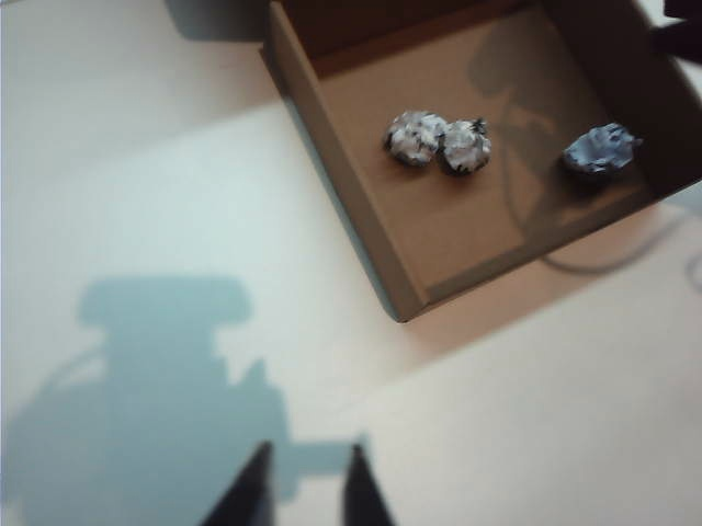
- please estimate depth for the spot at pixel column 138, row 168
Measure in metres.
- 0.303m
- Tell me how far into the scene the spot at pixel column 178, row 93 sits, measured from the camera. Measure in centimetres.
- 31.7cm
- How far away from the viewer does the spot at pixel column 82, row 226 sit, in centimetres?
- 29.2cm
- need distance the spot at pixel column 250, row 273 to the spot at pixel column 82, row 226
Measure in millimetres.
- 100mm
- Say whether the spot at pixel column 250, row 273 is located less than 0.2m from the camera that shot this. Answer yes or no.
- No
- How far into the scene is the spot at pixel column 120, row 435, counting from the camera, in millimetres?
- 269mm
